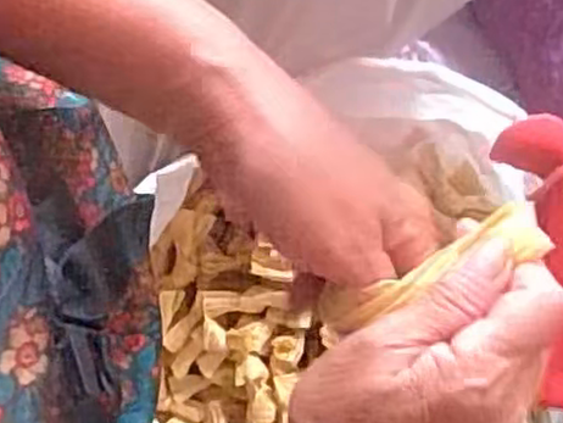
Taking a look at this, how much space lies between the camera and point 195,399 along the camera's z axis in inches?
24.04

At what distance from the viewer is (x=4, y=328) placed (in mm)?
254

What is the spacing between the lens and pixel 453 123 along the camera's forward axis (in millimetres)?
563

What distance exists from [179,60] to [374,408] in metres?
0.138

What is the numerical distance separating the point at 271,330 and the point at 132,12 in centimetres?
33.2

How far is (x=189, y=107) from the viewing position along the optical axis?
305 millimetres

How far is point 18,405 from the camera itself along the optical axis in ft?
0.838

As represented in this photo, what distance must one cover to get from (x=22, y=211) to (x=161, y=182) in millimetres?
233

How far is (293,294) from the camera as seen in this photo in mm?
584

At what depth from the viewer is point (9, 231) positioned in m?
0.250

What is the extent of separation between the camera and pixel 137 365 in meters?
0.450

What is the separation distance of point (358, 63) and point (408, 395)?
0.281 meters

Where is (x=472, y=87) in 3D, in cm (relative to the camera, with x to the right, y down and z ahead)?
(11.8, -7.6, 51.4)

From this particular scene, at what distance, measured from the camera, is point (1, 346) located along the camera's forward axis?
0.834 feet

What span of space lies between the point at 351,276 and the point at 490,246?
51mm

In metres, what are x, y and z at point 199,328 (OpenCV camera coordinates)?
(-0.058, 0.084, 0.598)

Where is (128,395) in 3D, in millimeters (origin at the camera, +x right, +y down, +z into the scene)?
(-82, 99, 450)
